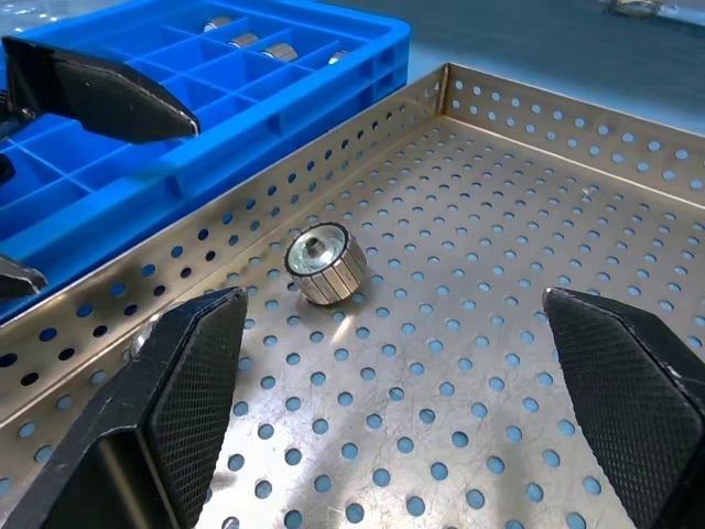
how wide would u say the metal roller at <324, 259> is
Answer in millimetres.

33mm

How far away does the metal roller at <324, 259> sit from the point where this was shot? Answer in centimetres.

20.0cm

